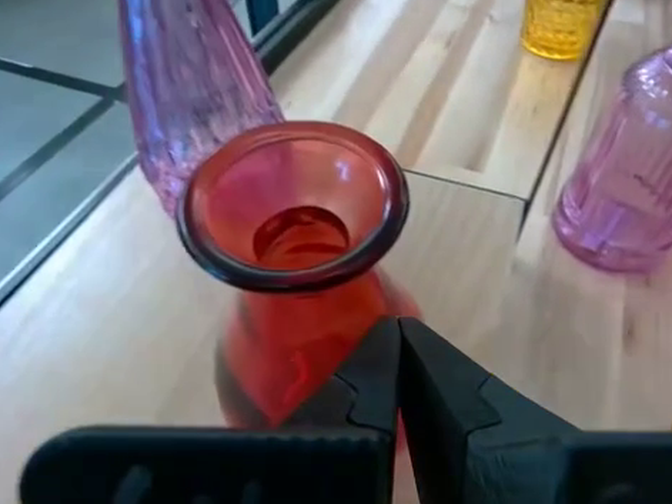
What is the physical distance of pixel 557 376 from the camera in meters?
0.210

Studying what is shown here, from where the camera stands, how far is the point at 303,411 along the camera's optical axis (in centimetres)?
6.3

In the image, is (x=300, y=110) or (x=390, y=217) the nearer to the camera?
(x=390, y=217)

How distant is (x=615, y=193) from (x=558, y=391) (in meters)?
0.100

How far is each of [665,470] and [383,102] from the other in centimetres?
34.2

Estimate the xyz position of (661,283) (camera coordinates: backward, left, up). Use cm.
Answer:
(-23.7, -17.5, -1.7)

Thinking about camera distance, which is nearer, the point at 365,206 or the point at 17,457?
the point at 365,206

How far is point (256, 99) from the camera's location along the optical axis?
0.190 metres

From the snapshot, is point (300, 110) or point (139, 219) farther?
point (300, 110)

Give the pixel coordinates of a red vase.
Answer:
[293,253]

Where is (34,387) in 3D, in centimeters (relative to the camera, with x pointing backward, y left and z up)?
(-17.6, 11.2, -5.1)

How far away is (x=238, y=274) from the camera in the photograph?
7.9cm

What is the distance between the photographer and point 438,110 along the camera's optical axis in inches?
13.34

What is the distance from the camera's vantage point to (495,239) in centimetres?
20.6

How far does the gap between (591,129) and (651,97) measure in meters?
0.140

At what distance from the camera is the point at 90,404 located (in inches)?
6.70

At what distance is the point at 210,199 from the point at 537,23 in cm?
37.4

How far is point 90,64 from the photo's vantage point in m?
2.046
